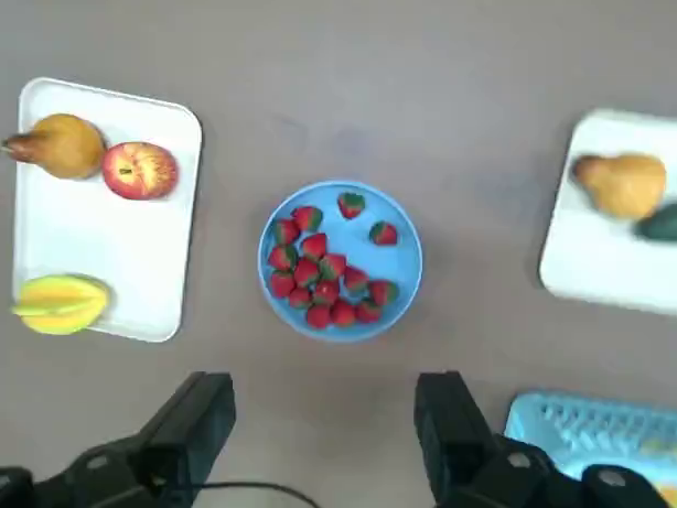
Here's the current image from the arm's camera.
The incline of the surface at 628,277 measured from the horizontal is 0 deg.
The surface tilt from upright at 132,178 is 86 deg.
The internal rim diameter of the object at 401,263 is 19.0 cm.
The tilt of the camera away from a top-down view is 13 deg.
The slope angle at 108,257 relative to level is 0 deg.
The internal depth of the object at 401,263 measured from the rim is 2.4 cm.
